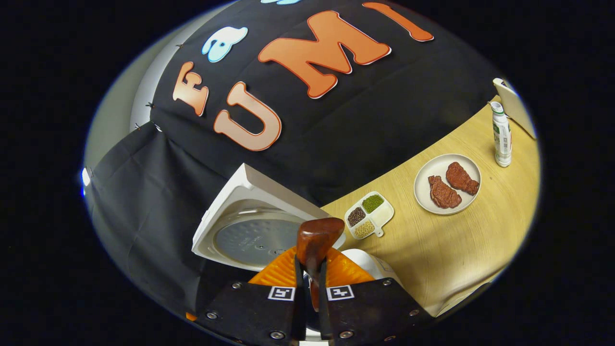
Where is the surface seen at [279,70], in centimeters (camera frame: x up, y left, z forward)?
(40.8, 9.9, 39.9)

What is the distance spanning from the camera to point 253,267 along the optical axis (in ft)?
0.943

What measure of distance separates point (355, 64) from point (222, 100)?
21.21 inches

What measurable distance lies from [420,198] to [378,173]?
30.7cm

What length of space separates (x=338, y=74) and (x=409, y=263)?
64.6 centimetres

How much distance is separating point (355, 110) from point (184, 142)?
2.711ft

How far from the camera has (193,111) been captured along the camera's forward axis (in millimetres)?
534

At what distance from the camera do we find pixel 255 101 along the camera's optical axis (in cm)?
49.4

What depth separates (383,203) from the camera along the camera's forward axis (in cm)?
46.2

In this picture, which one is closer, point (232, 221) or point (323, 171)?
point (232, 221)

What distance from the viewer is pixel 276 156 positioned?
2.164 ft

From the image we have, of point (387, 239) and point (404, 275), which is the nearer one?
point (404, 275)

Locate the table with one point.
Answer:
(461,240)

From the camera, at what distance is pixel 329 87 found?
427 millimetres

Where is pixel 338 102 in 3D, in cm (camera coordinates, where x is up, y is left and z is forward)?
(28.6, -10.3, 46.2)

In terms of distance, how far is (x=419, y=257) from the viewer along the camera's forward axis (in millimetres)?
245

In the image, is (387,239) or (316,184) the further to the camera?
(316,184)

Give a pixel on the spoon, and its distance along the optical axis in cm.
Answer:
[317,238], 9.1 cm

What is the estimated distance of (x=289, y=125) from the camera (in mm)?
551

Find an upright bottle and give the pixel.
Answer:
(501, 134)
